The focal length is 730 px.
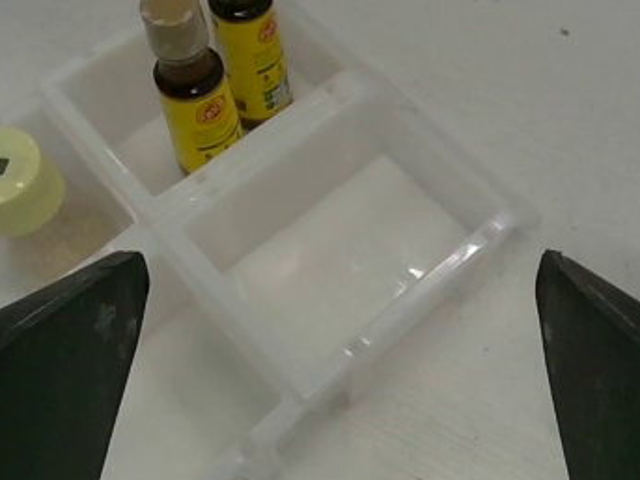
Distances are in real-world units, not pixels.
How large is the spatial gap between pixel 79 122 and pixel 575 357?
34.1cm

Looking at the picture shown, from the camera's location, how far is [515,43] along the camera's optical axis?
51.0cm

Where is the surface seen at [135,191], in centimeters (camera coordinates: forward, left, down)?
(38.2, 9.5, -2.5)

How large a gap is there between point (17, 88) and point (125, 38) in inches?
5.30

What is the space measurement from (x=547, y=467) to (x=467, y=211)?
151 millimetres

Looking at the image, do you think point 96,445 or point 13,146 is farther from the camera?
point 13,146

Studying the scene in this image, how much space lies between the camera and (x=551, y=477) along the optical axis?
1.275 ft

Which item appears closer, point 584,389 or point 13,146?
point 584,389

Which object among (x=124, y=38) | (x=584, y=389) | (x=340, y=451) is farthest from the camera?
(x=124, y=38)

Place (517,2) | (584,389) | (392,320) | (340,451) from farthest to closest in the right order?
(517,2) > (340,451) > (392,320) > (584,389)

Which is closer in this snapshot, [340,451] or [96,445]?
[96,445]

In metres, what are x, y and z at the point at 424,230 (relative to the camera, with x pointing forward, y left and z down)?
(0.452, -0.065, -0.006)

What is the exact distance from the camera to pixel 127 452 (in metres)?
0.41

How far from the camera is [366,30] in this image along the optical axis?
0.52 meters

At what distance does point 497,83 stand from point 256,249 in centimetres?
20.3

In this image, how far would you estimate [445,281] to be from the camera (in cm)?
35.8

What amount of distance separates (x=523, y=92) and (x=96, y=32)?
1.025 feet

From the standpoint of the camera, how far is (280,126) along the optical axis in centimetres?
39.8

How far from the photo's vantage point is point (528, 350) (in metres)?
0.42

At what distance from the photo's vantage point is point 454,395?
1.348ft

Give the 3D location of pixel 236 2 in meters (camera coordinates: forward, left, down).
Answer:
(0.392, 0.045, -0.128)

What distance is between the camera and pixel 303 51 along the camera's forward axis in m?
0.49

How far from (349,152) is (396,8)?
0.15 meters
